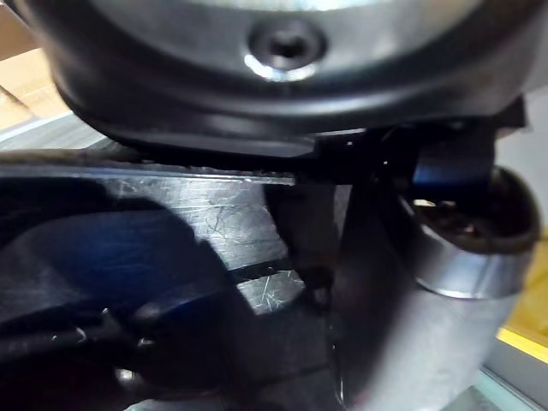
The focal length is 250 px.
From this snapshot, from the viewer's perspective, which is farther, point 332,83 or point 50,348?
point 50,348

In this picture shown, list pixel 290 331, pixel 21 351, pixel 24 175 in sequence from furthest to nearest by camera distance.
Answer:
pixel 290 331, pixel 21 351, pixel 24 175

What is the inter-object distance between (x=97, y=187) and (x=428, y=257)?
0.083 meters

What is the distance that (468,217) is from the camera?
0.041 metres

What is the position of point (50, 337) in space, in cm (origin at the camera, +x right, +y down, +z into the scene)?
(-9.2, 4.7, 9.9)

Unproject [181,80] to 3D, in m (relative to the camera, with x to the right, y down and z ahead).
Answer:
(-0.019, -0.025, 0.047)

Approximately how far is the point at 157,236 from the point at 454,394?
103 mm

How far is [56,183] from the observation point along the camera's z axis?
6.2cm

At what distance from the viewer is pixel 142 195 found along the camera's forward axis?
82 millimetres

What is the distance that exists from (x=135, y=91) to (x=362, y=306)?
7.1 centimetres

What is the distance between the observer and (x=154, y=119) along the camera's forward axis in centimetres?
5.2

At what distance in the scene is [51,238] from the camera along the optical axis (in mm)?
75

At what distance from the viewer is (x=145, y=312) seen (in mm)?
115

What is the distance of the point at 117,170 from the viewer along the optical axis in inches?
2.81

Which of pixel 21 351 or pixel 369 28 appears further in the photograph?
pixel 21 351

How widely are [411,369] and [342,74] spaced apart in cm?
5.3

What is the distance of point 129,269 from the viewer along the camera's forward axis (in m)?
0.108

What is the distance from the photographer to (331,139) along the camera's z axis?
5.3 centimetres

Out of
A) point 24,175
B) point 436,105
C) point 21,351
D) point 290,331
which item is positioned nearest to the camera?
point 436,105

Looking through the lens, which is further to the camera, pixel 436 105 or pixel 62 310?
pixel 62 310

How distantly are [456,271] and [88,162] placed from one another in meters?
0.081

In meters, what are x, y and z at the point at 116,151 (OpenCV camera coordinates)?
(-0.046, -0.018, 0.069)
